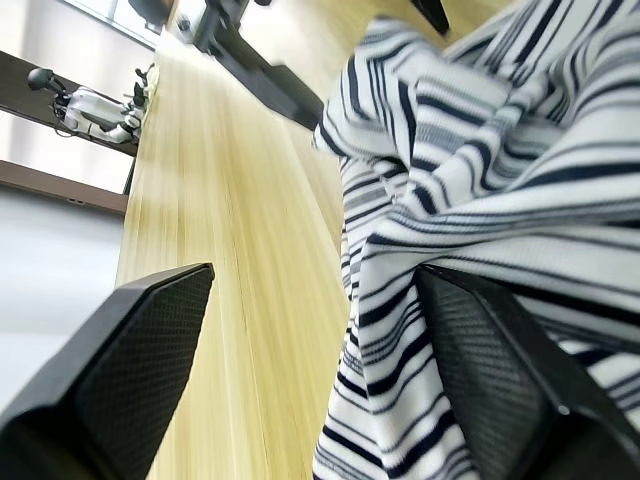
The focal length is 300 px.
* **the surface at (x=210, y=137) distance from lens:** 0.50 meters
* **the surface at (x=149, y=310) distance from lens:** 0.07 meters
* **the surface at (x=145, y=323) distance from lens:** 0.06 meters
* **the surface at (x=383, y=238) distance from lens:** 0.09 meters
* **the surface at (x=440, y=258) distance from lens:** 0.09 meters
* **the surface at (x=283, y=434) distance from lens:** 0.19 meters
